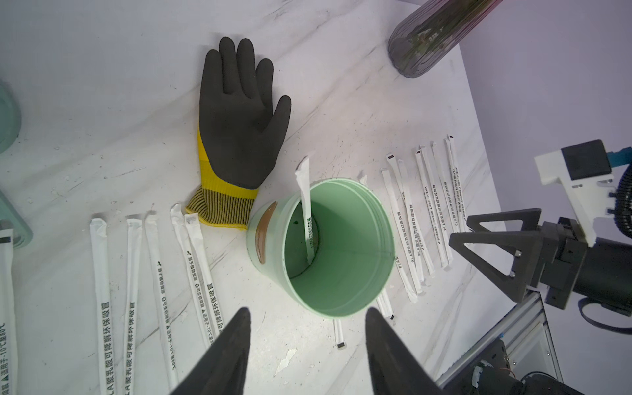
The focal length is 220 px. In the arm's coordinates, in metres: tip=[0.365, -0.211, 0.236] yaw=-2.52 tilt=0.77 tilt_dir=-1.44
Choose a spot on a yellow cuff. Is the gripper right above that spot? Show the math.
Yellow cuff: pixel (227, 205)
Where the gripper would land: (242, 267)
Offset right in the image ≈ -0.023 m
Offset up in the image ≈ 0.072 m
Image right, in the arm's axes = (cos(yaw), sin(yaw)) = (cos(-2.52), sin(-2.52)) = (-0.813, -0.582)
Image up, in the arm's axes = (-sin(yaw), cos(yaw)) = (0.582, -0.813)
Move = offset right · image right + offset up · image up = -0.023 · (-0.813, -0.582) + 0.072 · (0.582, -0.813) = (0.061, -0.045) m
Target = tip + move = (0.365, -0.211) + (0.061, -0.045) = (0.426, -0.256) m
Length of the move = √(0.061² + (-0.045)²) = 0.076 m
Lined up (within 0.02 m)? 0.076 ≥ 0.02, so no
